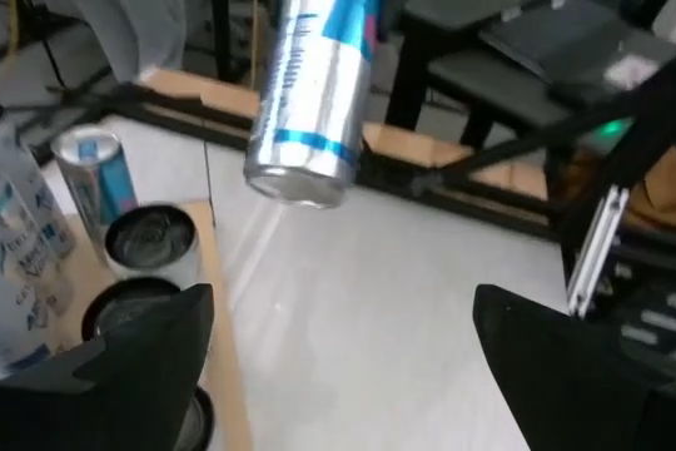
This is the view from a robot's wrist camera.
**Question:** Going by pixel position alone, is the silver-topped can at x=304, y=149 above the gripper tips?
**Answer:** Yes

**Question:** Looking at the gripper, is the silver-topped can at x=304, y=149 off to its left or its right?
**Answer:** Left

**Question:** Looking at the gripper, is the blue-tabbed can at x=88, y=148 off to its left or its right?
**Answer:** Left

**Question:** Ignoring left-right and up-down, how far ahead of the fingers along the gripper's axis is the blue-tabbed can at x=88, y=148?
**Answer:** 234 millimetres

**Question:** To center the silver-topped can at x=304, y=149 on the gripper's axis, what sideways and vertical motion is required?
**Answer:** 10 millimetres left and 30 millimetres up

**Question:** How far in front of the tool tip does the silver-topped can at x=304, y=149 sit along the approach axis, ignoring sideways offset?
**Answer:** 67 millimetres

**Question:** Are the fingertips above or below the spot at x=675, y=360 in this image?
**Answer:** Above

